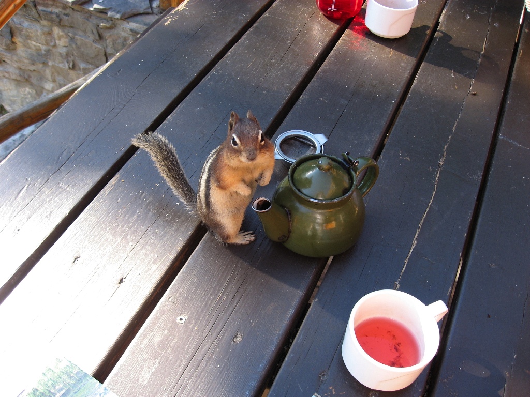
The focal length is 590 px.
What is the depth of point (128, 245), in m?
0.736
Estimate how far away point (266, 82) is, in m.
0.924
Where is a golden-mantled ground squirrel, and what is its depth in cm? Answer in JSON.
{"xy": [220, 176], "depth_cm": 74.4}
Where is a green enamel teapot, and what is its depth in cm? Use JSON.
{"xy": [318, 204], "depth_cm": 64.8}
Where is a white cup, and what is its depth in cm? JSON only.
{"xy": [407, 318], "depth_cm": 61.3}
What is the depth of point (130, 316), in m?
0.674
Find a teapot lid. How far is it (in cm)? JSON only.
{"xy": [322, 179], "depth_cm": 64.2}
